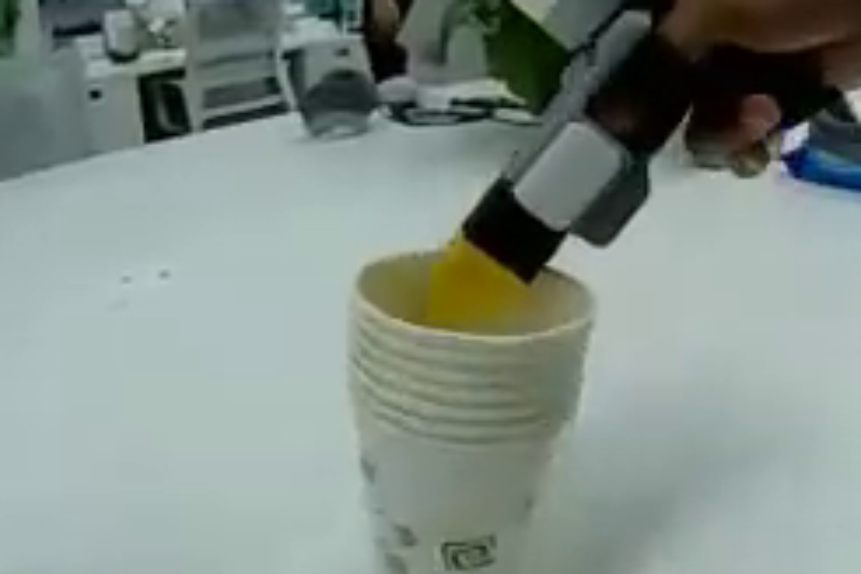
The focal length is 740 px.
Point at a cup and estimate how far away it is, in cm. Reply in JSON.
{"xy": [463, 418], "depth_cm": 20.0}
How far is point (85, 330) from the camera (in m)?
0.46
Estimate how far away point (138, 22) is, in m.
3.62
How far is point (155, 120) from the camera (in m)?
2.83
